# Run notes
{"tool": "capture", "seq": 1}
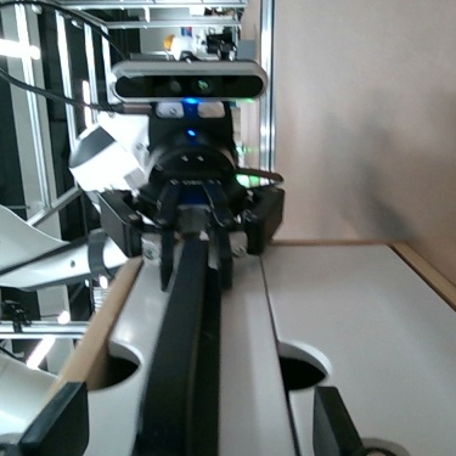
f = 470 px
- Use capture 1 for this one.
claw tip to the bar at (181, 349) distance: 0.8 in.
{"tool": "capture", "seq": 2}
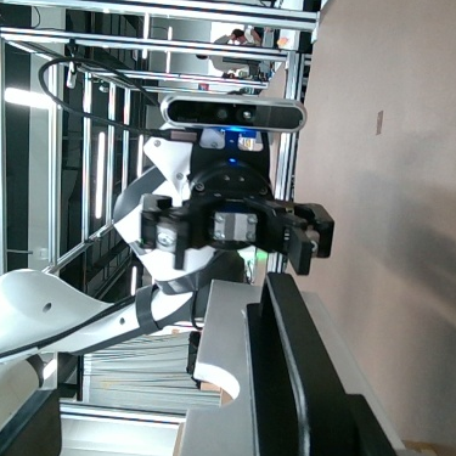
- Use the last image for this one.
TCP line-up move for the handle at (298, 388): 1.2 in right / 0.6 in up.
